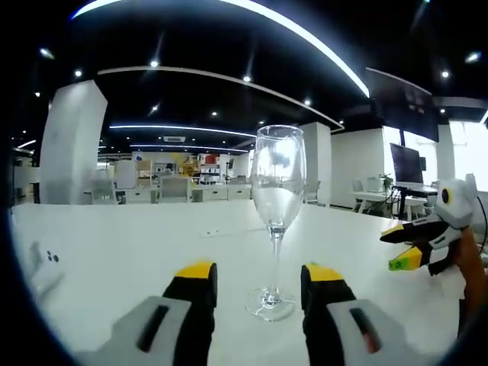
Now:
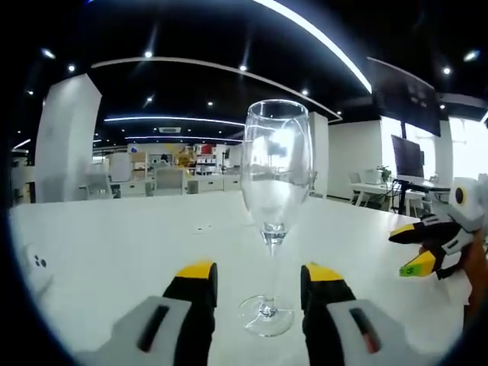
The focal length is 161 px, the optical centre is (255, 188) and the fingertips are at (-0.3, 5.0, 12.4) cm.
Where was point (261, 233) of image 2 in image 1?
[267, 228]
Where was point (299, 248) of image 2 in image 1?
[301, 251]
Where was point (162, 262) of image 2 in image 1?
[164, 265]
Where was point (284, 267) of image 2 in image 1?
[286, 265]
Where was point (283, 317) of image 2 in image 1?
[285, 306]
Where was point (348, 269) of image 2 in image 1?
[349, 269]
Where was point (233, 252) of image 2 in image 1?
[238, 254]
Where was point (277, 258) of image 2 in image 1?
[279, 256]
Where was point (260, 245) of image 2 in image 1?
[263, 247]
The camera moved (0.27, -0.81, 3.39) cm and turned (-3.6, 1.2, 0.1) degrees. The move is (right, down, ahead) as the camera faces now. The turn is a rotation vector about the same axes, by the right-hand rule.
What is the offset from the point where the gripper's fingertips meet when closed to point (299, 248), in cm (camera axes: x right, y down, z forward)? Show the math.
Match in image 1: (301, 251)
Lens distortion: small
Without the rotation = (301, 251) rotated by (3.6, -1.2, -0.1) degrees = (297, 239)
Disparity in y = 239 - 248 = -9 px, too small to triangulate
Estimated depth ≈ 32.6 cm
Right of the camera ≈ 9.6 cm
Down from the camera ≈ 13.1 cm
Offset = (right, down, depth) - fingertips = (9.6, 13.1, 32.6) - (-0.3, 5.0, 12.4) = (9.9, 8.1, 20.2) cm
Between the fingers? no
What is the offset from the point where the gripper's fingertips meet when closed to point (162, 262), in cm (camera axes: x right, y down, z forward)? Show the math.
Match in image 1: (164, 265)
Lens distortion: too large to triangulate
Estimated depth ≈ 23.7 cm
Right of the camera ≈ -17.3 cm
Down from the camera ≈ 13.7 cm
Offset = (right, down, depth) - fingertips = (-17.3, 13.7, 23.7) - (-0.3, 5.0, 12.4) = (-17.0, 8.7, 11.3) cm
Between the fingers? no
